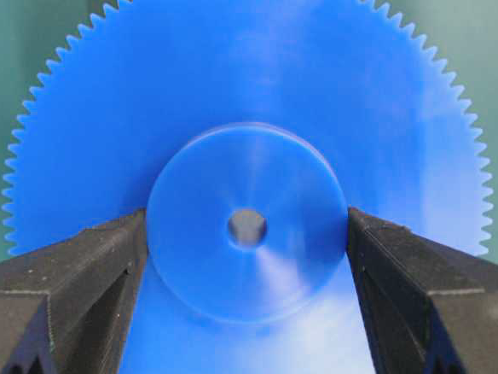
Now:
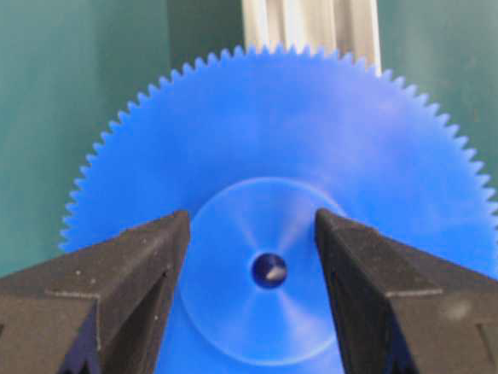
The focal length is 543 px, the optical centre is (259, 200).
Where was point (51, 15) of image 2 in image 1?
out of view
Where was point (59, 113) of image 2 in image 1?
out of view
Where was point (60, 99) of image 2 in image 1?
out of view
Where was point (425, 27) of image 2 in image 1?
out of view
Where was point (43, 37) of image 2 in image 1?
out of view
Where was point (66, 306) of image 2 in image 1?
on the gripper
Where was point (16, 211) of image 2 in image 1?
out of view
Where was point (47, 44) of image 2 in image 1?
out of view
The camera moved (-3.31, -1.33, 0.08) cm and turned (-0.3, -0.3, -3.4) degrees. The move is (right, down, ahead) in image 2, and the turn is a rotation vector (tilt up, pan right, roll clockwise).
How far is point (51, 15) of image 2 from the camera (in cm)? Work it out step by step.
Same point in image 1: out of view, so can't triangulate
Depth by eye ≈ 29.4 cm
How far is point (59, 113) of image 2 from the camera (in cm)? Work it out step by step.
Same point in image 1: out of view, so can't triangulate
Depth by eye ≈ 28.9 cm
